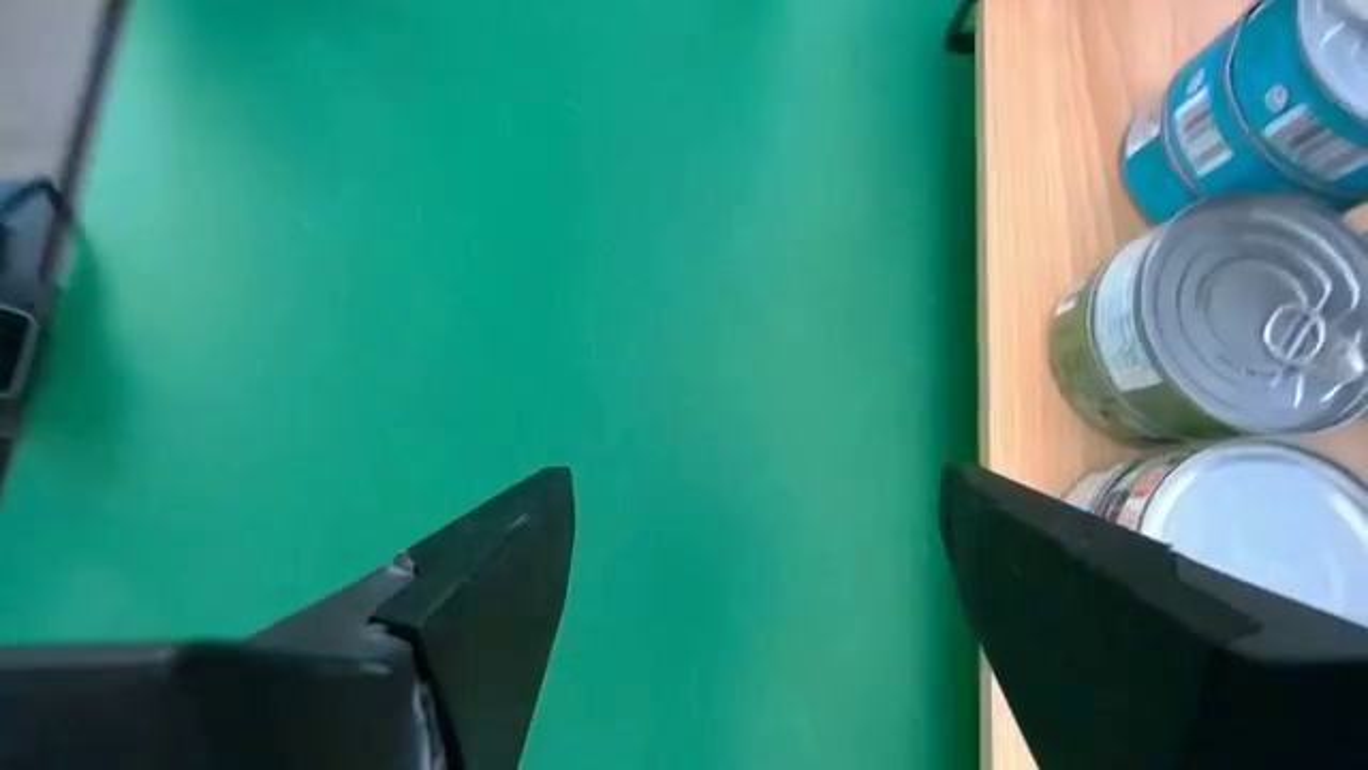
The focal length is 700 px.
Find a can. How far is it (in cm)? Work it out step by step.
Pixel: (1208, 330)
Edge pixels: (1202, 204), (1217, 437)
Size in pixels = √((1217 − 1202)² + (437 − 204)²) = 233 px
Physical size ≈ 8.1 cm
Distance from the camera = focal length × physical size / size in pixels = 700 × 8.1 / 233 = 24.3 cm
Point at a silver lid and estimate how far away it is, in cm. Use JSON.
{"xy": [1255, 510], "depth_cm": 22.4}
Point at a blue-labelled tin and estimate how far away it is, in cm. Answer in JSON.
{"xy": [1298, 56], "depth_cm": 22.4}
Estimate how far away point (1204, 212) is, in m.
0.241
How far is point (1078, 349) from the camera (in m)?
0.273
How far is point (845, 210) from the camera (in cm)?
36.0
